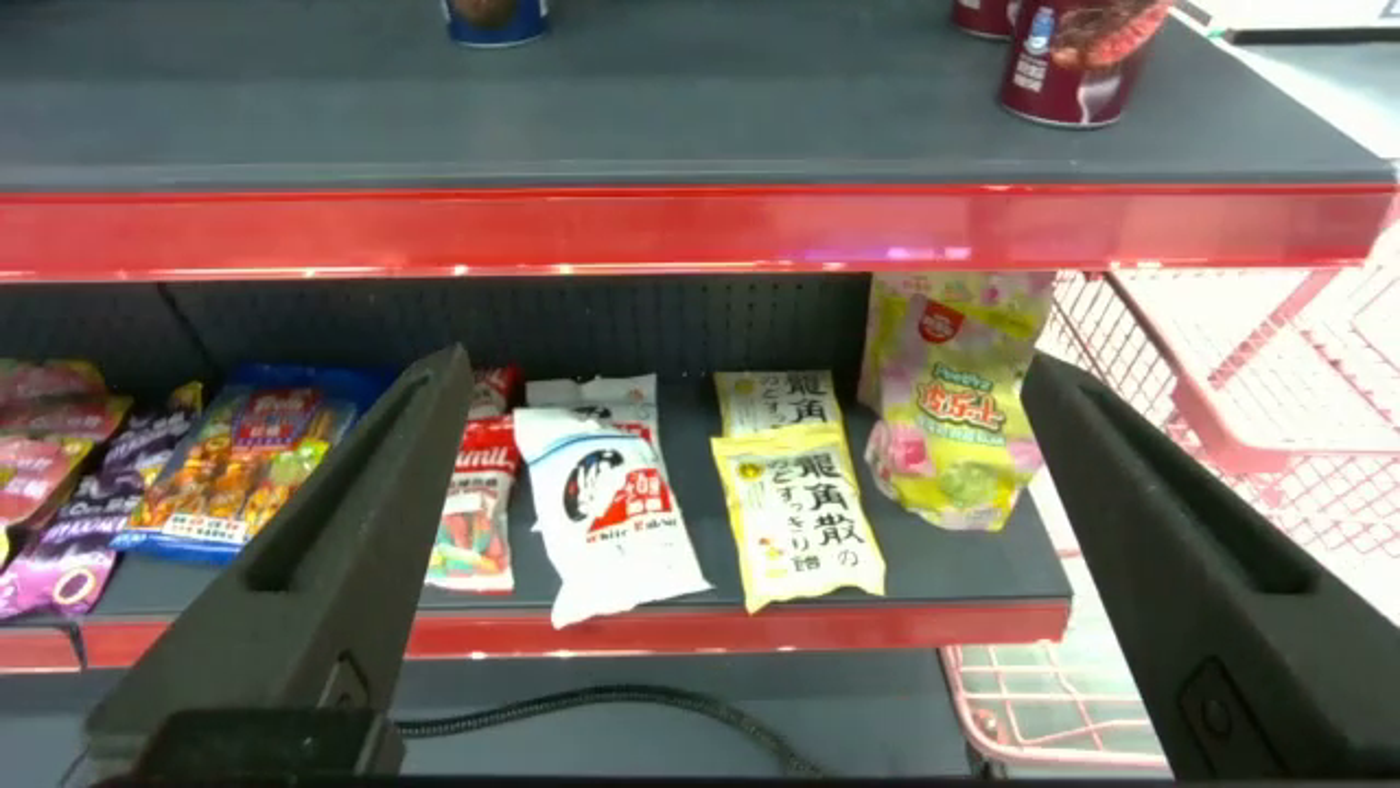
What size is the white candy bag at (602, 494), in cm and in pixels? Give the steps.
Actual size: about 17.9 cm
Edges: (582, 416), (632, 606)
Apparent size = sqrt((632 - 582)^2 + (606 - 416)^2) = 196 px
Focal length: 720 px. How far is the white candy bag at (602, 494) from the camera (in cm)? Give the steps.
Depth = focal length * actual size / apparent size = 720 * 17.9 / 196 = 65.8 cm
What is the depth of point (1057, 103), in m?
0.357
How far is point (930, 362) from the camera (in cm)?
62.3
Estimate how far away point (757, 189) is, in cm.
32.4
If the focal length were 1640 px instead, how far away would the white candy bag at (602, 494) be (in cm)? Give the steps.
Depth = focal length * actual size / apparent size = 1640 * 17.9 / 196 = 149.8 cm
